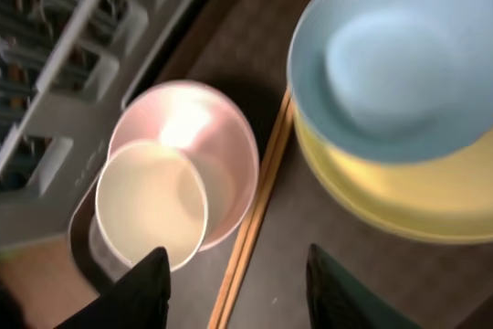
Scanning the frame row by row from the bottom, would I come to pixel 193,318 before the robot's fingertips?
yes

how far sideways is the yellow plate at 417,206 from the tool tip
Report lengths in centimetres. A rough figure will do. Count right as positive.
13

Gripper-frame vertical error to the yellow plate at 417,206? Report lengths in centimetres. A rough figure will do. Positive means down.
4

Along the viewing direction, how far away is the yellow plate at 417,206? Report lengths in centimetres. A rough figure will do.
20

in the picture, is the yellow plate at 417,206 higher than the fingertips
yes

